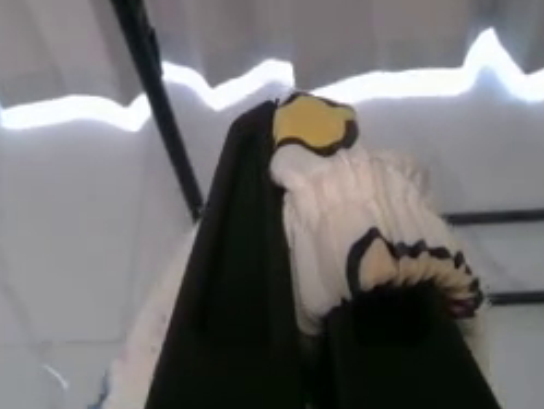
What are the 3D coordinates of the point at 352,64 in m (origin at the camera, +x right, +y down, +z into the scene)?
(0.149, -0.262, 1.323)

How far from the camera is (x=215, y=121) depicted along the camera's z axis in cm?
134.1

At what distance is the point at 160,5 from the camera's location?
4.116 feet

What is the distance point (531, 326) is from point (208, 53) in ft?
2.34

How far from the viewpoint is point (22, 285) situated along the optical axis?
3.882ft

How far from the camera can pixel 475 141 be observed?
126.5 centimetres

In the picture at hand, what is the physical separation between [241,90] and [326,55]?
0.18 metres

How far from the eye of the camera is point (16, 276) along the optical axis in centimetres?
119.2

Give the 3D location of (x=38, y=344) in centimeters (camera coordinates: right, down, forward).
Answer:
(-37.1, 22.0, 112.5)

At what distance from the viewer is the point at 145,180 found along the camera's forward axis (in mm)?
1282

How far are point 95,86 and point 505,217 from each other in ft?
2.52

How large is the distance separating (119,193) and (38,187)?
157 mm

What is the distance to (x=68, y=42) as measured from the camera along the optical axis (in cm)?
125.2

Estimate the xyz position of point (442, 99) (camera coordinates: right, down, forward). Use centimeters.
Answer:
(31.2, -19.5, 132.1)

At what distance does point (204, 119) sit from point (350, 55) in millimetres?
299

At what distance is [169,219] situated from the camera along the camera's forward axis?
1.23 m

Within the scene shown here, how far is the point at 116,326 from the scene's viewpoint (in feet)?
3.70

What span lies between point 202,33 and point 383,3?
1.073 feet
